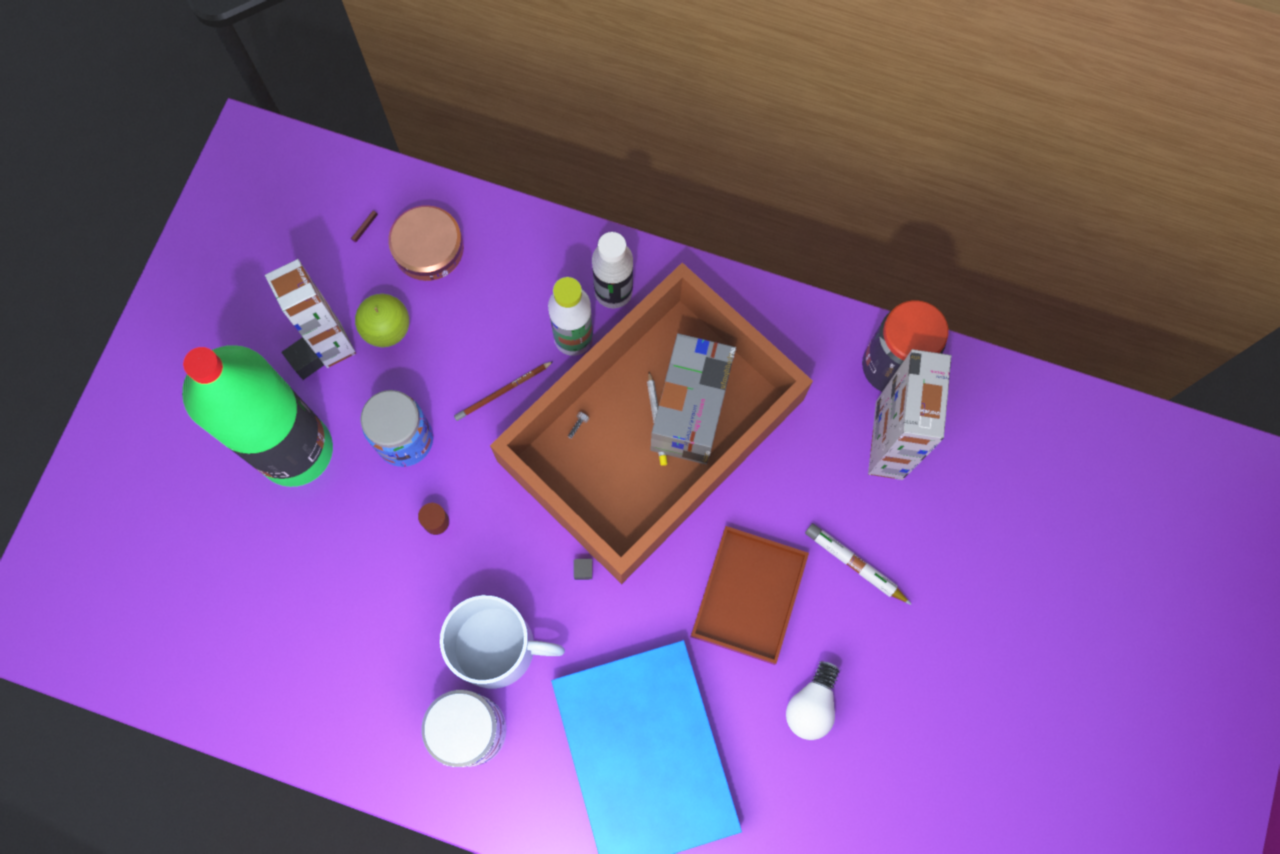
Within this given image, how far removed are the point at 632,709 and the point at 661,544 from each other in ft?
0.619

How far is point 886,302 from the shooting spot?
2.069m

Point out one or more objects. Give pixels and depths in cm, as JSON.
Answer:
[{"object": "bottle", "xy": [570, 317], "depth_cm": 128.9}]

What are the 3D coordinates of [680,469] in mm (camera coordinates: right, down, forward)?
(46, 48, 1359)

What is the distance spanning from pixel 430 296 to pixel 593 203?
0.737 metres

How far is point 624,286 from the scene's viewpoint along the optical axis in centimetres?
135.9

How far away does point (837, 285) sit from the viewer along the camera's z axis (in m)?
2.072

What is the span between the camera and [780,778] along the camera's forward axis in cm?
127.3

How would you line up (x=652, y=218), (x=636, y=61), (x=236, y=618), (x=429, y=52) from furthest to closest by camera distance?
1. (x=652, y=218)
2. (x=429, y=52)
3. (x=636, y=61)
4. (x=236, y=618)

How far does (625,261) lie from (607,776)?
0.550m

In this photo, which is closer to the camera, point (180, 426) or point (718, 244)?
point (180, 426)

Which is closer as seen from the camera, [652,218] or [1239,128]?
[1239,128]

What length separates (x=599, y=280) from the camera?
134.5 centimetres

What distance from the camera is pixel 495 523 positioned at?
4.410ft

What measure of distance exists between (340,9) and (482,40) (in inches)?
32.09

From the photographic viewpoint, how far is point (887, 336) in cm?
127.5

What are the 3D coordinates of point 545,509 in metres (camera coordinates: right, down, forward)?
(-0.107, 0.093, 1.347)

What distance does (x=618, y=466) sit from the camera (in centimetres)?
136.0
